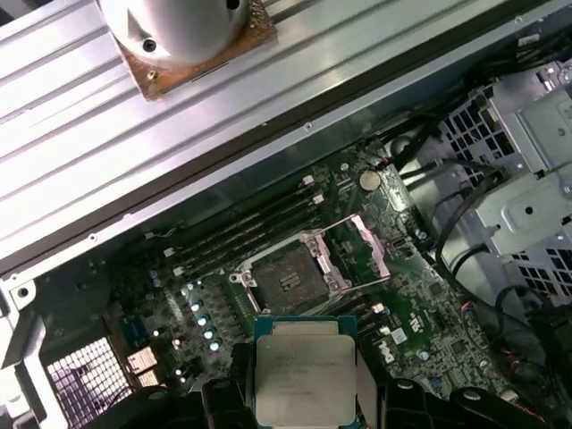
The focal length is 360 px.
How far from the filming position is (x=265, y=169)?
282 millimetres

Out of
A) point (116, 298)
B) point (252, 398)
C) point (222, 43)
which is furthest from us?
point (222, 43)

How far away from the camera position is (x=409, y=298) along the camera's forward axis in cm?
34.2

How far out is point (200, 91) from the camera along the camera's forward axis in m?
0.378

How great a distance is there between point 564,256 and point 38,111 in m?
0.517

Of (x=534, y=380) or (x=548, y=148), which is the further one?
(x=534, y=380)

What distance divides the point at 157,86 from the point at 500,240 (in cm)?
34.9

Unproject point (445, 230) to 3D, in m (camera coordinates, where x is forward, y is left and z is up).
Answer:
(0.297, -0.136, -0.010)

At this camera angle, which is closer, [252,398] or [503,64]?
[252,398]

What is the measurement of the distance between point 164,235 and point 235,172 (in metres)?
0.156

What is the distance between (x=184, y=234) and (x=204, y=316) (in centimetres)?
8.1

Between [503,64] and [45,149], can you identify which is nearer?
[503,64]

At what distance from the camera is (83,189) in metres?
0.372

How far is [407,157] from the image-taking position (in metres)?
0.360

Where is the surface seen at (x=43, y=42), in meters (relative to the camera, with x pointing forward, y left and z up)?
(0.384, 0.264, 0.193)

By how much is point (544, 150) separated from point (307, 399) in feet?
0.842

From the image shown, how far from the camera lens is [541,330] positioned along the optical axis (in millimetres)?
282

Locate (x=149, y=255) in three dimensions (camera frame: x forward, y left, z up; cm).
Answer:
(34.7, 13.2, -3.6)

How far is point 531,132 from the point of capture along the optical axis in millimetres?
268

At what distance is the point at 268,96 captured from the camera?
1.238 feet

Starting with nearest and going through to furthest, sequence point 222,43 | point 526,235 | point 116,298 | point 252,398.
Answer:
point 252,398 → point 526,235 → point 116,298 → point 222,43

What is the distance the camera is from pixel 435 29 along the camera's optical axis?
1.241 ft

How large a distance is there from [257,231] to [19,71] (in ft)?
1.036
